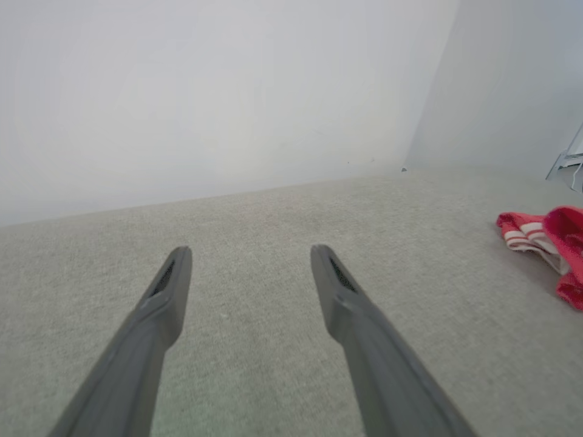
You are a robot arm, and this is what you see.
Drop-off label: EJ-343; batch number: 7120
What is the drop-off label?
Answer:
The drop-off label is EJ-343.
What distance separates the white wall at 138,103 from the camera? Report lengths in inches. Reply in plain English.
Answer:
Relative to the camera, the white wall at 138,103 sits at a depth of 15.1 in.
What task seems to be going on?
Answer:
Possibly handling a cloth; unclear
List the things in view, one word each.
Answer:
gripper, surface, cloth, wall
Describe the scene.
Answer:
Two dark gripper fingers reach in from the bottom over a wide, plain grey surface. A crumpled red cloth with white stripes lies at the right edge, with something pale and metallic-looking partly visible behind it. Pale, bare walls rise at the back.
